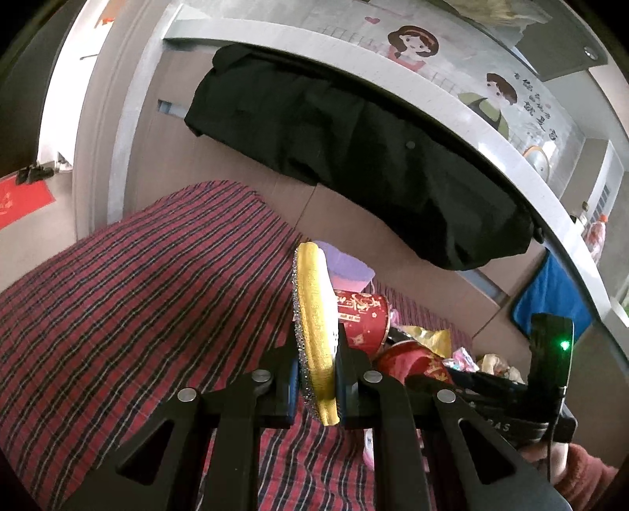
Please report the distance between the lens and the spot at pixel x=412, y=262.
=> 15.9 in
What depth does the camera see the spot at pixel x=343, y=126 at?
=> 12.6 in
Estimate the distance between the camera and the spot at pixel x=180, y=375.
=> 5.9 in
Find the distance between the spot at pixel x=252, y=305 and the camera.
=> 9.7 in
